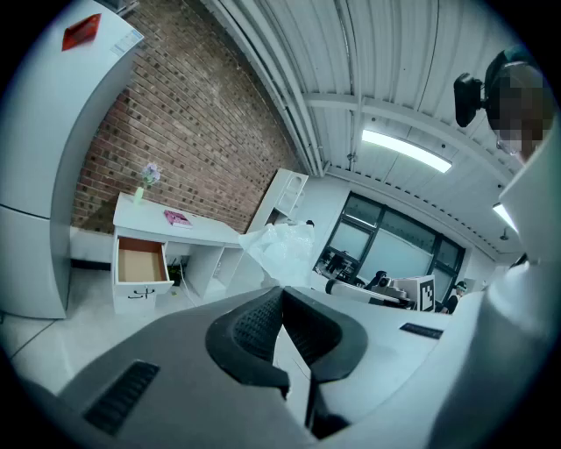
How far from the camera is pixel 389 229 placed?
2960mm

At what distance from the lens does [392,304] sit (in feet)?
0.411

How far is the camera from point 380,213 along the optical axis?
10.154ft

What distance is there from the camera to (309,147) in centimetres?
238.0

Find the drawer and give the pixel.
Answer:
(141, 262)

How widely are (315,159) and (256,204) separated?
168.7 cm

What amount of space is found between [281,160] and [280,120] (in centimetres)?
73.3

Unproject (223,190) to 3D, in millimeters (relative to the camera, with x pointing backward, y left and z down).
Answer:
(-1643, 776, -435)

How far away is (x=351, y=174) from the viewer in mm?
3097

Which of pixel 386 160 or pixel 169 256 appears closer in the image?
pixel 169 256

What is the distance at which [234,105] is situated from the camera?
3.866ft

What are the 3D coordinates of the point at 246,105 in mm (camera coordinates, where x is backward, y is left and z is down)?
(-1294, 434, -1468)

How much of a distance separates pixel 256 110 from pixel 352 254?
3.617 m

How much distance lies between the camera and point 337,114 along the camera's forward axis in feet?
5.584

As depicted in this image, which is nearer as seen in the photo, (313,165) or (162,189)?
(162,189)

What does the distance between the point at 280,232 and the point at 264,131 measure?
2.125 meters

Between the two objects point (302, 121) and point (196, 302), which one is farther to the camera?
point (302, 121)

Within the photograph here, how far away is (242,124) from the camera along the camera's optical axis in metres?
1.402
